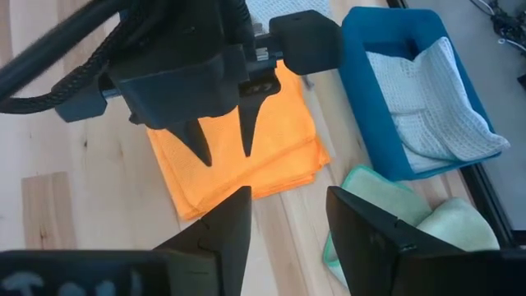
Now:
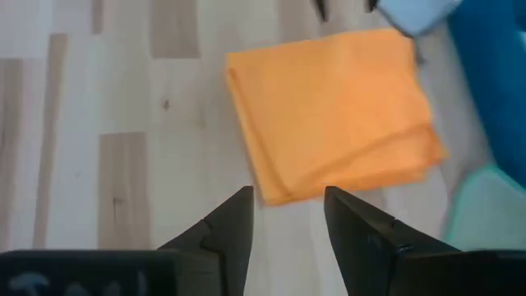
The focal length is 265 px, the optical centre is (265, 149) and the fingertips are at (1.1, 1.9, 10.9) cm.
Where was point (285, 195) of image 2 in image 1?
[194, 210]
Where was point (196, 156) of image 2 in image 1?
[116, 186]
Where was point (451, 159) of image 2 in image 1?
[336, 159]
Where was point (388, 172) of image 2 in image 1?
[282, 179]
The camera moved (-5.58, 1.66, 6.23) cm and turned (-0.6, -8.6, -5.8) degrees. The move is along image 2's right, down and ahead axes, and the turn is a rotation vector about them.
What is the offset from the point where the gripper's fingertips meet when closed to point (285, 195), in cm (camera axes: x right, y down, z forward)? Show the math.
Match in image 1: (194, 210)
Lens distortion: small
Corrected for the turn = (194, 210) rotated by (0.6, 8.6, 5.8) degrees = (230, 200)
Shift in x = 230 - 285 = -55 px
Pixels from centre = 230 - 265 = -35 px
Depth = (focal length * move right - pixels from centre * move ahead) / shift = (265 * (-5.58) - (-35) * 6.23) / (-55) = (-1478.7 - (-218.05)) / (-55) = -1260.65 / (-55) = 22.9 cm
Right of the camera = (x - centre x) * depth / focal length = (285 - 265) * 22.9 / 265 = 1.7 cm
Down from the camera = (y - centre y) * depth / focal length = (195 - 149) * 22.9 / 265 = 4.0 cm
Offset = (right, down, depth) - fingertips = (1.7, 4.0, 22.9) - (1.1, 1.9, 10.9) = (0.6, 2.1, 12.0) cm
Between the fingers? no
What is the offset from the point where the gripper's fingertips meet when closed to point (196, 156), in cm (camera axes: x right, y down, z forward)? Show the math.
Match in image 1: (116, 186)
Lens distortion: small
Corrected for the turn = (116, 186) rotated by (0.6, 8.6, 5.8) degrees = (162, 168)
Shift in x = 162 - 196 = -34 px
Pixels from centre = 162 - 265 = -103 px
Depth = (focal length * move right - pixels from centre * move ahead) / shift = (265 * (-5.58) - (-103) * 6.23) / (-34) = (-1478.7 - (-641.69)) / (-34) = -837.01 / (-34) = 24.6 cm
Right of the camera = (x - centre x) * depth / focal length = (196 - 265) * 24.6 / 265 = -6.4 cm
Down from the camera = (y - centre y) * depth / focal length = (156 - 149) * 24.6 / 265 = 0.6 cm
Offset = (right, down, depth) - fingertips = (-6.4, 0.6, 24.6) - (1.1, 1.9, 10.9) = (-7.5, -1.3, 13.7) cm
Between the fingers? no
